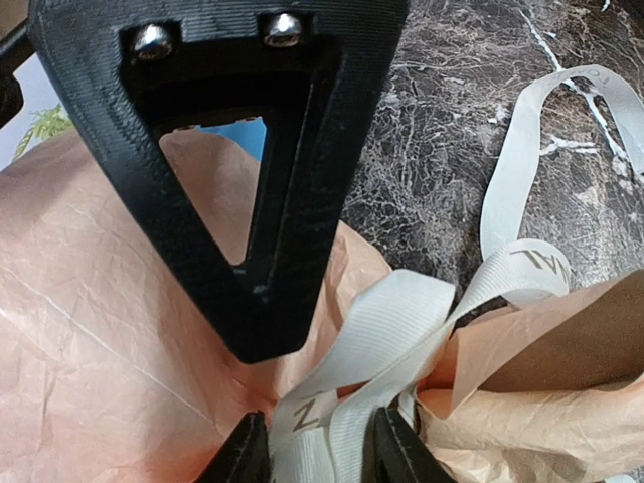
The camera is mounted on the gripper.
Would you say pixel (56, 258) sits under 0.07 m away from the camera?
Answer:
no
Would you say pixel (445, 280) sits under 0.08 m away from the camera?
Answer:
no
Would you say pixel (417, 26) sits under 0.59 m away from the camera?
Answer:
yes
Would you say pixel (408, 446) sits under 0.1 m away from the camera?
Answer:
yes
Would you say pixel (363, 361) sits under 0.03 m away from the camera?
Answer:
no
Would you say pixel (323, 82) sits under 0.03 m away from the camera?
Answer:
no
